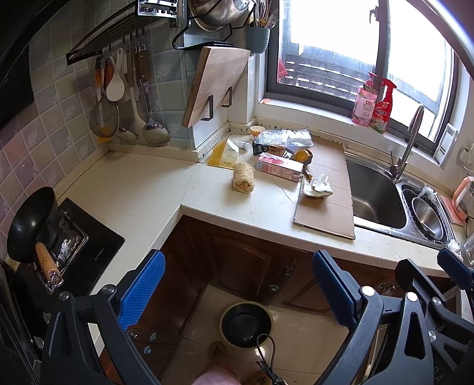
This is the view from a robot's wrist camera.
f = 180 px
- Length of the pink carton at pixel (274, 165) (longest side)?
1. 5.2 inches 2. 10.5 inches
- 1. 5.2 inches
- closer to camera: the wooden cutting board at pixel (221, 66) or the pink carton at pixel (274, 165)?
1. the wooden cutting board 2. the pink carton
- 1. the wooden cutting board
